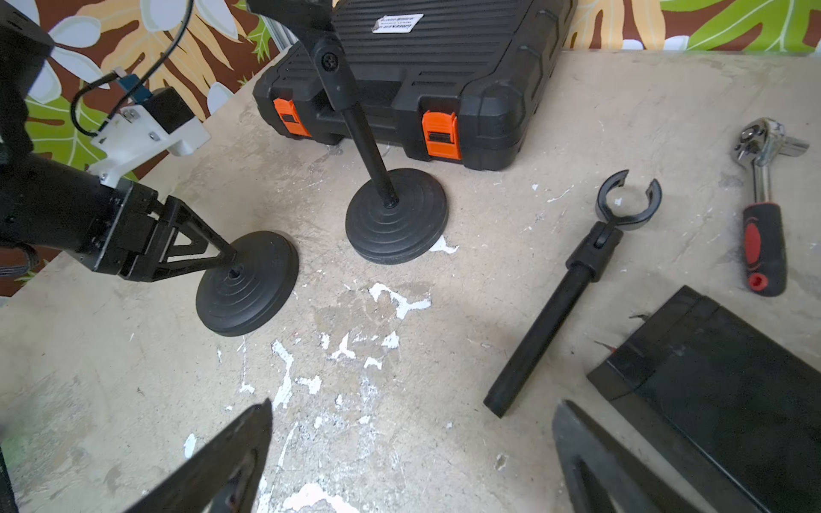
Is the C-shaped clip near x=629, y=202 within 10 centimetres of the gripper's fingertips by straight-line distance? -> Nope
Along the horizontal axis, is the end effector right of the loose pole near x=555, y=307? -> Nope
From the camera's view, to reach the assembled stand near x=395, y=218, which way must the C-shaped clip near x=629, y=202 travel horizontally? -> left
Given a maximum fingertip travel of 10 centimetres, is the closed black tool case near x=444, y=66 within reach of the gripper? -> Nope
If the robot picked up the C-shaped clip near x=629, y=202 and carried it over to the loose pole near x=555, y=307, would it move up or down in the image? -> down
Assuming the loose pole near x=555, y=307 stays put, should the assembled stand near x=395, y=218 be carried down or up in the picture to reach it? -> down
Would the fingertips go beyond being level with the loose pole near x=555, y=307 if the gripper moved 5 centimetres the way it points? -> Nope
